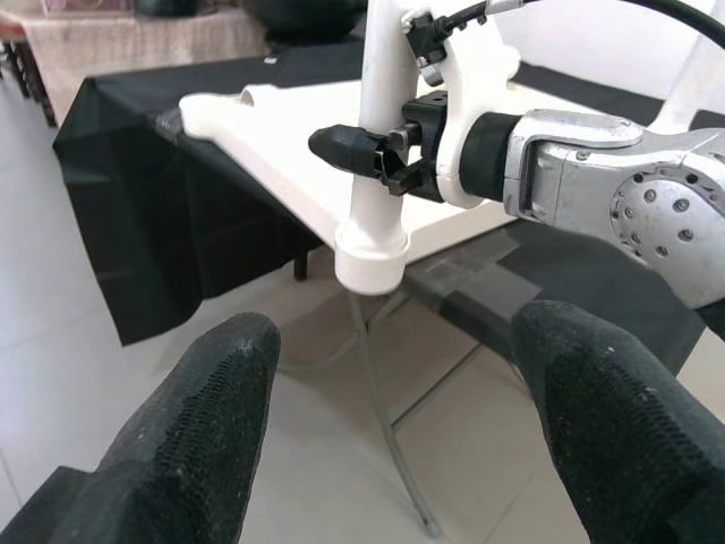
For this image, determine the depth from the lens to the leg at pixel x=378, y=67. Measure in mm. about 264 mm
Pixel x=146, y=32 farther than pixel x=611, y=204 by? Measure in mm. about 823 mm
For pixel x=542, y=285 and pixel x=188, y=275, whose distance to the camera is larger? pixel x=188, y=275
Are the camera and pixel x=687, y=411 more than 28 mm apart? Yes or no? yes
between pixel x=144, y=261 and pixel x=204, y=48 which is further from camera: pixel x=204, y=48
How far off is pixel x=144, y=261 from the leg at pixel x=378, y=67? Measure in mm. about 762 mm
